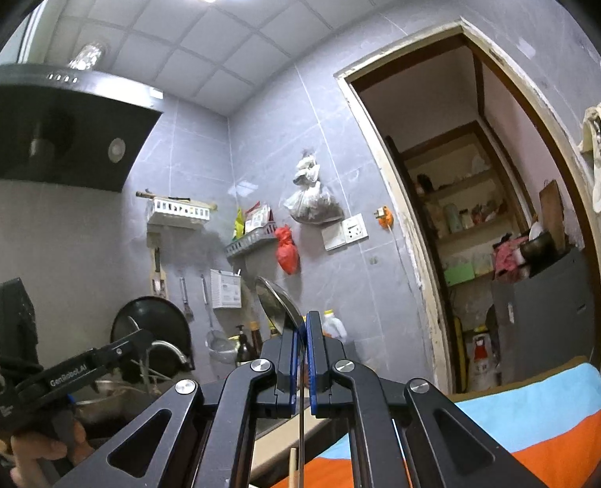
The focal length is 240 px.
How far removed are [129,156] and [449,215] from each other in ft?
6.96

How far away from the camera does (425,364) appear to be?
25.13 inches

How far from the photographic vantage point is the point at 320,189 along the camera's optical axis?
0.86 meters

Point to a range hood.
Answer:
(64, 127)

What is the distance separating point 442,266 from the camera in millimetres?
1750

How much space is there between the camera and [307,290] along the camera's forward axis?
938 millimetres

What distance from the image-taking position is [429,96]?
59.27 inches

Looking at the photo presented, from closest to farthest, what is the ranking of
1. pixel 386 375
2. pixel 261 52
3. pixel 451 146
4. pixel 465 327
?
pixel 386 375, pixel 261 52, pixel 465 327, pixel 451 146

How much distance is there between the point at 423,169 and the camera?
190.8 cm

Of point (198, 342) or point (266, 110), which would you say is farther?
point (266, 110)

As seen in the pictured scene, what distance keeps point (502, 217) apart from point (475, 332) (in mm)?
944

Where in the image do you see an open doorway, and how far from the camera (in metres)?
(476, 229), 1.594 metres

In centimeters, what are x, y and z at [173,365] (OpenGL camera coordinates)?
(-45.2, -42.5, -69.0)

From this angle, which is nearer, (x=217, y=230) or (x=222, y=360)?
(x=222, y=360)

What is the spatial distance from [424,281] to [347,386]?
724 millimetres

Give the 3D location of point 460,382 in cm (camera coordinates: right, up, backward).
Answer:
(114.9, -96.5, -122.4)

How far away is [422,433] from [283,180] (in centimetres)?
108.4

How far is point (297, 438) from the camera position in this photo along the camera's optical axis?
0.39 m

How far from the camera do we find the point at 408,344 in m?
0.69
